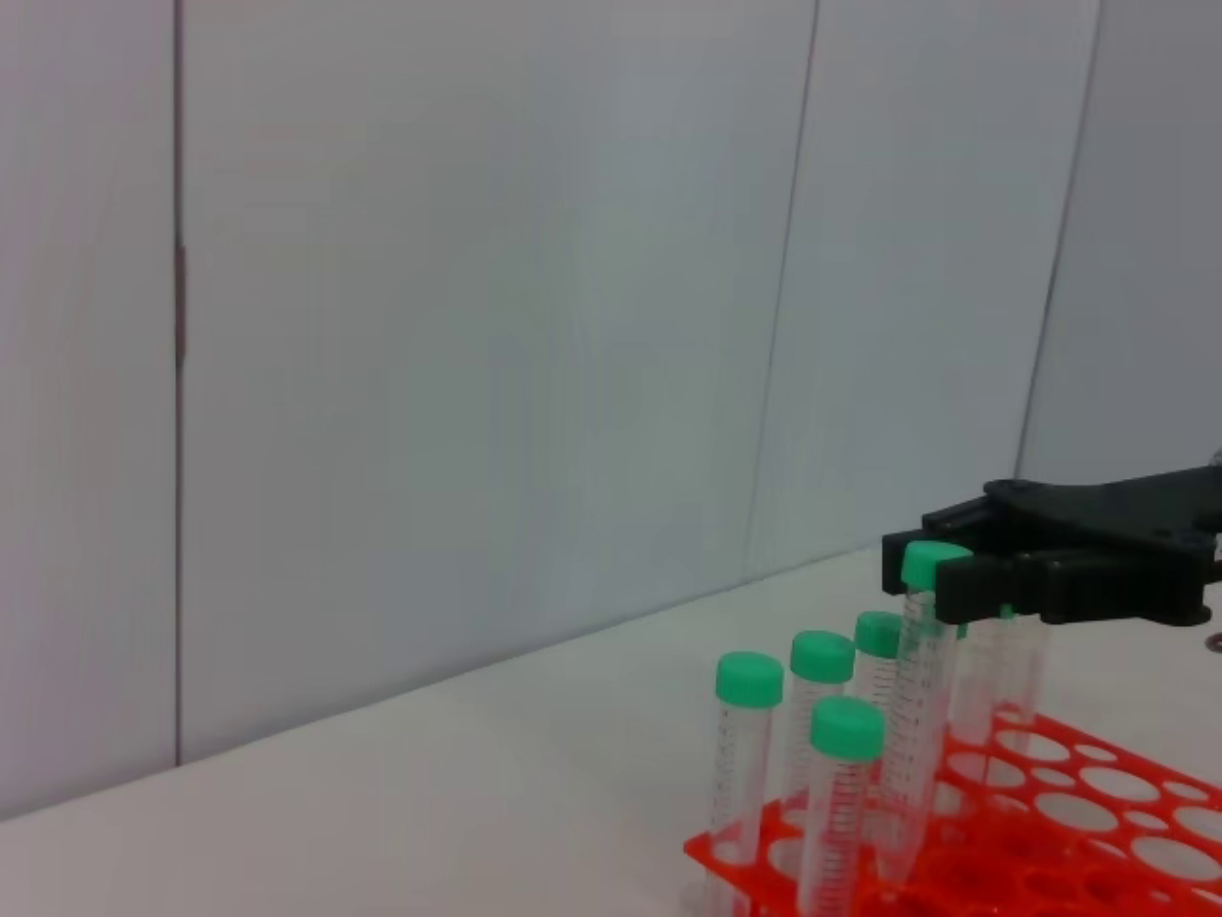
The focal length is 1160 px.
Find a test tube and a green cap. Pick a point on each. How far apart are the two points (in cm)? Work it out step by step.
Test tube: at (846, 725), depth ≈ 33.2 cm
Green cap: at (749, 677), depth ≈ 35.8 cm
Difference across the image ≈ 2.6 cm
Depth difference = 35.8 − 33.2 = 2.6 cm
Distance = √(difference across the image² + depth difference²) = √(2.6² + 2.6²) = 3.7 cm
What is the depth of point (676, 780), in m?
0.523
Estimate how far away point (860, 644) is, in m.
0.411
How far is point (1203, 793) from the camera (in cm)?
45.2
